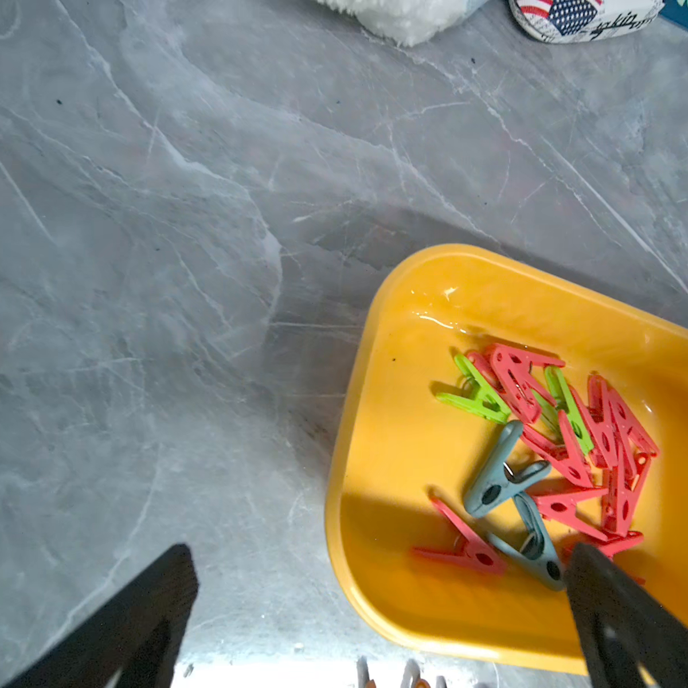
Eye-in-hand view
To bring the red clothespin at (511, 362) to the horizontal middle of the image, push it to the left.
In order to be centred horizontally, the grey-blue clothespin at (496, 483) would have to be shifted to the left.
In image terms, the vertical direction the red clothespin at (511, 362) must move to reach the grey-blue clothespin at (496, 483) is down.
